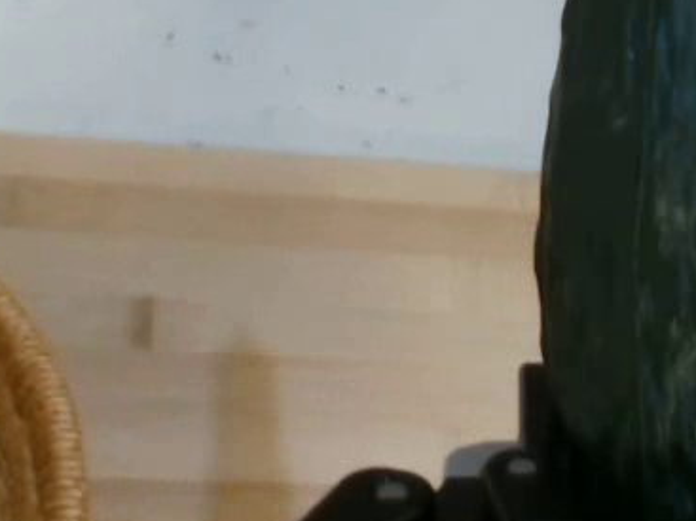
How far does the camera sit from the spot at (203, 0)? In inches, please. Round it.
21 in
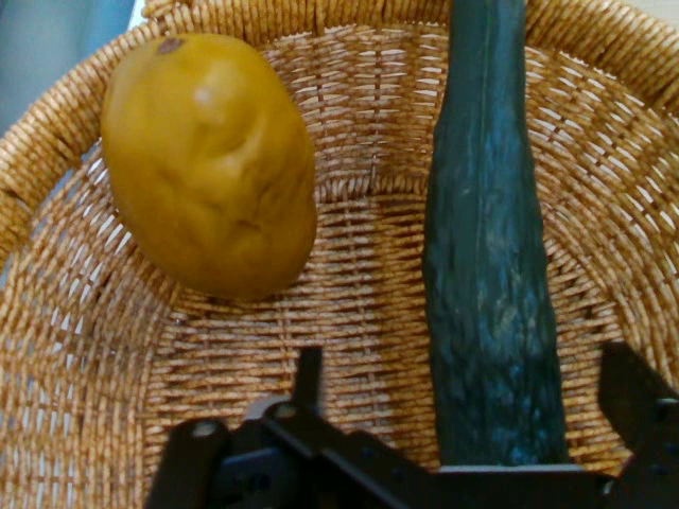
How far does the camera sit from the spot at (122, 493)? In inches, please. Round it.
9 in
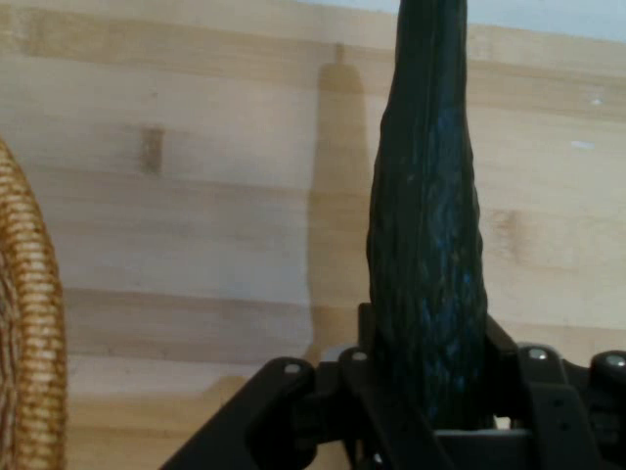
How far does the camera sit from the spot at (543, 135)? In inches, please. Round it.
10 in
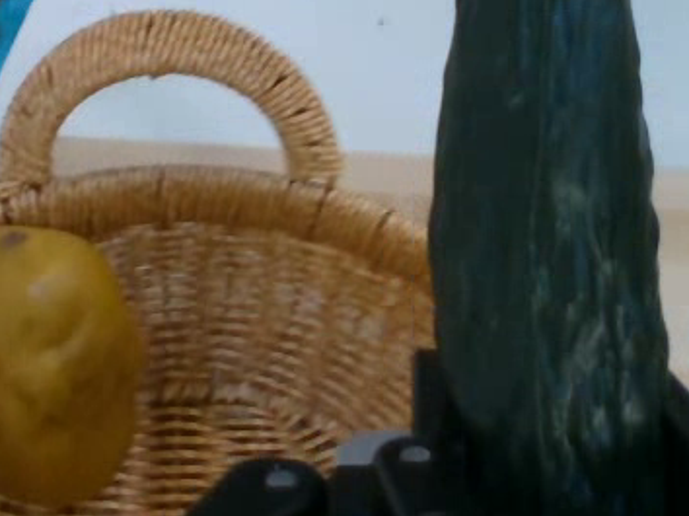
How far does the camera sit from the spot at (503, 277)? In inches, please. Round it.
6 in
